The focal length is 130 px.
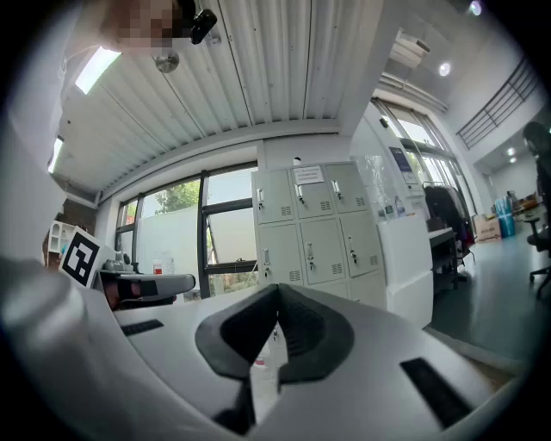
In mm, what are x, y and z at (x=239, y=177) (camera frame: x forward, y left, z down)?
(1921, 584, -669)

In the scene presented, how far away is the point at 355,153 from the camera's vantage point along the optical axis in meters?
1.534

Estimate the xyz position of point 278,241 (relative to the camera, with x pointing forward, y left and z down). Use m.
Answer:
(0.873, -0.007, 0.146)

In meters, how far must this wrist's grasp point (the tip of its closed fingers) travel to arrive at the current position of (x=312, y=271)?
0.794

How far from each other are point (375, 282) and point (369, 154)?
67.17 inches

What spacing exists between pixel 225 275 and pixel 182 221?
1.078m

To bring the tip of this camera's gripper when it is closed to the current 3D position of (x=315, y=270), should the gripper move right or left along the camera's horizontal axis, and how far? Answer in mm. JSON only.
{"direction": "right", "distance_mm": 258}

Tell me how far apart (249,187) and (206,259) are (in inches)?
47.16

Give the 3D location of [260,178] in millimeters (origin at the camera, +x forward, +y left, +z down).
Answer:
(1001, 135, -329)

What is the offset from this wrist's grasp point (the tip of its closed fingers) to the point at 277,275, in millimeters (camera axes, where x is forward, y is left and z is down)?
(712, -8, 310)

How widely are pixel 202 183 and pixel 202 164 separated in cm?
29.6

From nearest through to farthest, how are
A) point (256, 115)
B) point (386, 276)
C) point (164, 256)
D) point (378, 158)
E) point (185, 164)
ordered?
point (386, 276) < point (378, 158) < point (164, 256) < point (256, 115) < point (185, 164)

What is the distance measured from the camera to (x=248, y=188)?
185.7 centimetres

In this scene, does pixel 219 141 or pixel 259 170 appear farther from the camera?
pixel 219 141

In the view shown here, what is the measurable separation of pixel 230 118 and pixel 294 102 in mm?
860

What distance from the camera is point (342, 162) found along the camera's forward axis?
99.1 centimetres

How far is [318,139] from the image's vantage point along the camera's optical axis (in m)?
1.622

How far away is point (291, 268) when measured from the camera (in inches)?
32.41

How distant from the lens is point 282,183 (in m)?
0.975

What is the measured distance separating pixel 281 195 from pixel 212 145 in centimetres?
144.9

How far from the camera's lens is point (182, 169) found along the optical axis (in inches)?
68.76

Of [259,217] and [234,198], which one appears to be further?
[234,198]

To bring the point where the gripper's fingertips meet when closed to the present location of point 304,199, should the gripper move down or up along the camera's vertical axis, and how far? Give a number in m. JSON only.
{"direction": "up", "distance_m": 0.205}

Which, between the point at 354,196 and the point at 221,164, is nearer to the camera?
the point at 354,196

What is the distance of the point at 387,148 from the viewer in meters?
1.523

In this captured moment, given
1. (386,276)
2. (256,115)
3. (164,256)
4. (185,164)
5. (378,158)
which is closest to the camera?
(386,276)

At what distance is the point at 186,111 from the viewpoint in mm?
1148
